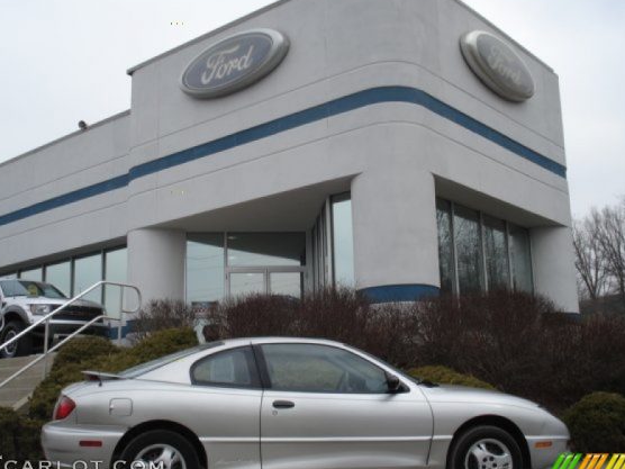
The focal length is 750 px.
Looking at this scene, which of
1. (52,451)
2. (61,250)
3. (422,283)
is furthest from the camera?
(61,250)

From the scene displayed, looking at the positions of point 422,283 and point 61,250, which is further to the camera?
point 61,250

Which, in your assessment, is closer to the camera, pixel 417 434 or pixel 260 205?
pixel 417 434

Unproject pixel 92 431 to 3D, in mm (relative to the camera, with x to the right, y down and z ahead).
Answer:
(-1712, 1533, 5806)

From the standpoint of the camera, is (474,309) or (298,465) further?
(474,309)

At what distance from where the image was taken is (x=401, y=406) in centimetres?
618

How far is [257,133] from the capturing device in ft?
55.0

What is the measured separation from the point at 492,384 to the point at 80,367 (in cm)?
565

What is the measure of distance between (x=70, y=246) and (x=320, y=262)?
8.19 metres

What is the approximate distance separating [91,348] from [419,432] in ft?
20.5

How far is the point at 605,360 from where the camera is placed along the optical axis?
10.5 m

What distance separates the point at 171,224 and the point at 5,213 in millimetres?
8733

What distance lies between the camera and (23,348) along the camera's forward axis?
14546mm

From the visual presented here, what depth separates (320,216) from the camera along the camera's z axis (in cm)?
1774

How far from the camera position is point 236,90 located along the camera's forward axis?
17399 mm

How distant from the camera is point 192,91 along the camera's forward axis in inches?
706

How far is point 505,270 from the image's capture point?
19.2m

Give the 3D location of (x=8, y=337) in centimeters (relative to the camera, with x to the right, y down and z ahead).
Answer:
(-621, 211, 1521)

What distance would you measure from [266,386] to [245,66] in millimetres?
12100

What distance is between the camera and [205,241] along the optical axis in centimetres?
1943

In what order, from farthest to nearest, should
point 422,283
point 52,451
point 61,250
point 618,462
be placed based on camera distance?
point 61,250 → point 422,283 → point 618,462 → point 52,451

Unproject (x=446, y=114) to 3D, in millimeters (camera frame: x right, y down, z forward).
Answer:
(2911, -2607, 16236)

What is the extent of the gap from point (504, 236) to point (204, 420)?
581 inches
